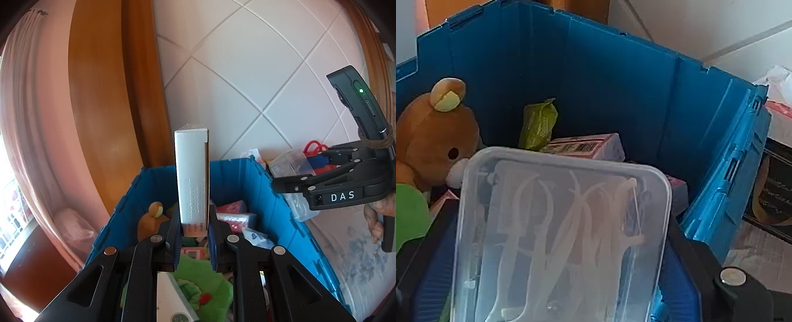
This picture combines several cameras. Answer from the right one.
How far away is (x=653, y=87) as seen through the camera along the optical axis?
0.463 m

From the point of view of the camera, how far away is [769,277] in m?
0.547

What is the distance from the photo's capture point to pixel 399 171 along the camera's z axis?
1.144 ft

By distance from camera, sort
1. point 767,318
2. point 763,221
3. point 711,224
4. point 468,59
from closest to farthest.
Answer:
point 767,318 < point 711,224 < point 468,59 < point 763,221

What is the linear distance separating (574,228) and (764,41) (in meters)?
0.550

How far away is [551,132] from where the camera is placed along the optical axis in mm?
548

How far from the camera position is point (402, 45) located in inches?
6.04

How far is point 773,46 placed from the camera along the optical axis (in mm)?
526

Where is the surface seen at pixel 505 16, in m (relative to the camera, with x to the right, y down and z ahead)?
(-0.131, -0.214, 0.490)

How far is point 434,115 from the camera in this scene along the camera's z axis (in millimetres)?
358

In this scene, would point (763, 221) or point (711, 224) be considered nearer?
point (711, 224)

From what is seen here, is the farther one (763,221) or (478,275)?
(763,221)

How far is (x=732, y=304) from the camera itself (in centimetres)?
7.2

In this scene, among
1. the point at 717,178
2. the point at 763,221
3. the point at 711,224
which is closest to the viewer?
the point at 711,224

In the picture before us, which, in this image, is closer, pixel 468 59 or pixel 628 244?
pixel 628 244

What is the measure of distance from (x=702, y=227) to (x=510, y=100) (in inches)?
16.31

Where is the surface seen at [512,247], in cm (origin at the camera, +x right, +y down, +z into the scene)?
(-2.6, 2.9, 11.5)

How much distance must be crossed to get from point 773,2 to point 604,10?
29.3 cm

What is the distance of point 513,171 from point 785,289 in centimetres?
59.3

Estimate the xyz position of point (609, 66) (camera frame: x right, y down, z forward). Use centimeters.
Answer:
(2.2, -12.9, 47.8)

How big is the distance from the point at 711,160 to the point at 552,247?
1.268 ft

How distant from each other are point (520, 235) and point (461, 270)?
0.077ft

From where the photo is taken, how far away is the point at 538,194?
12.0 cm
